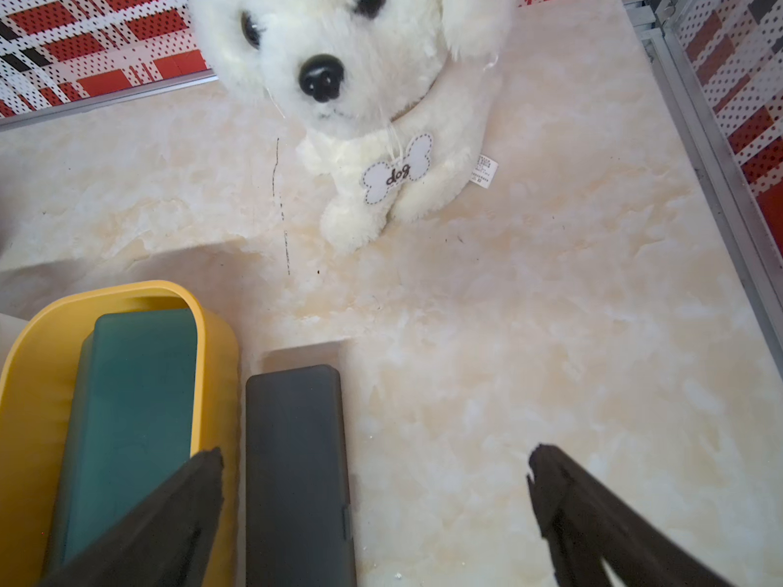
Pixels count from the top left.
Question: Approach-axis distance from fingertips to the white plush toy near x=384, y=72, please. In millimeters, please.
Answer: ~101 mm

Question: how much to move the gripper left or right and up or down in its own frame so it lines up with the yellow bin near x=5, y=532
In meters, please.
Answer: left by 0.255 m / down by 0.155 m

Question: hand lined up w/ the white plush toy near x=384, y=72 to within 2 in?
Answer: no

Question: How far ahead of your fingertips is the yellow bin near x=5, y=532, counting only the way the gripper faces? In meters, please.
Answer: ~0.068 m

